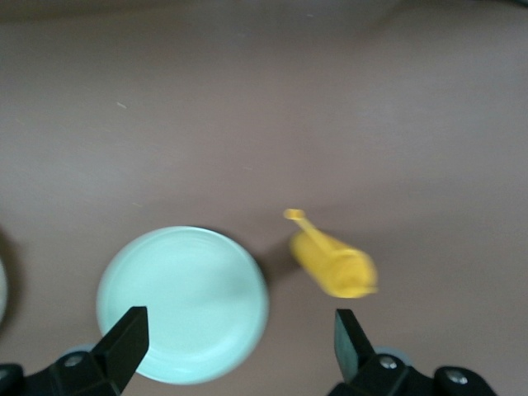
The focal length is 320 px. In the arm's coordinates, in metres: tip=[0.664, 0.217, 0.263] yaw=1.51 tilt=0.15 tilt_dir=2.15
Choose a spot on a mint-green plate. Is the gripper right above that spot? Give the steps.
Mint-green plate: pixel (200, 286)
Spot straight below the gripper: (232, 242)
Error right in the image ≈ -0.042 m
Error up in the image ≈ -0.059 m
Image right, in the arm's axes = (cos(yaw), sin(yaw)) = (cos(1.51), sin(1.51)) = (0.061, 0.998)
Image up, in the arm's axes = (-sin(yaw), cos(yaw)) = (-0.998, 0.061)
Move = error right * image right + error up * image up = -0.042 * (0.061, 0.998) + (-0.059) * (-0.998, 0.061) = (0.056, -0.046) m
Target = tip + move = (0.664, 0.217) + (0.056, -0.046) = (0.720, 0.171) m
Length of the move = sqrt(0.056^2 + (-0.046)^2) = 0.072 m
Lined up (within 0.02 m)? 0.072 >= 0.02, so no
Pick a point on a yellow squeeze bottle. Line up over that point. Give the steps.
Yellow squeeze bottle: pixel (343, 270)
Spot straight below the gripper: (232, 242)
Error right in the image ≈ 0.096 m
Error up in the image ≈ -0.008 m
Image right, in the arm's axes = (cos(yaw), sin(yaw)) = (cos(1.51), sin(1.51)) = (0.061, 0.998)
Image up, in the arm's axes = (-sin(yaw), cos(yaw)) = (-0.998, 0.061)
Move = error right * image right + error up * image up = 0.096 * (0.061, 0.998) + (-0.008) * (-0.998, 0.061) = (0.014, 0.095) m
Target = tip + move = (0.664, 0.217) + (0.014, 0.095) = (0.678, 0.312) m
Length of the move = sqrt(0.014^2 + 0.095^2) = 0.096 m
Lined up before the move (within 0.02 m)? 0.096 >= 0.02, so no
